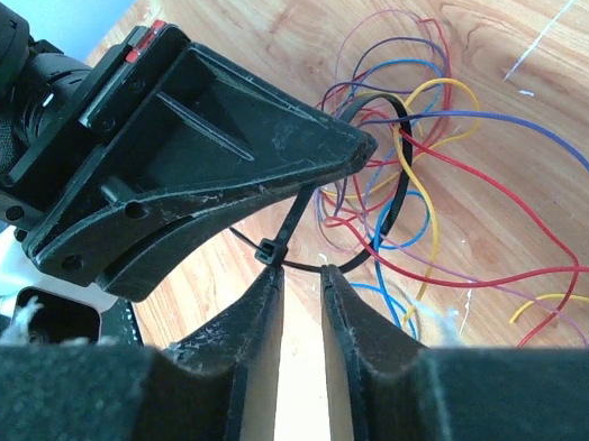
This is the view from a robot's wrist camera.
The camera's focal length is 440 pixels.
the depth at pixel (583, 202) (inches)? In camera coordinates, pixel (583, 202) has a depth of 9.3 in.
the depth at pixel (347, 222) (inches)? In camera coordinates, pixel (347, 222) has a depth of 12.4 in.
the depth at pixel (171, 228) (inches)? In camera coordinates, pixel (171, 228) has a depth of 6.5 in.
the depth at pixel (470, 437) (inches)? In camera coordinates, pixel (470, 437) has a depth of 1.2 in.
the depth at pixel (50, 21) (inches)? In camera coordinates, pixel (50, 21) has a depth of 26.8 in.
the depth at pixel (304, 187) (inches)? In camera coordinates, pixel (304, 187) has a depth of 5.8 in.
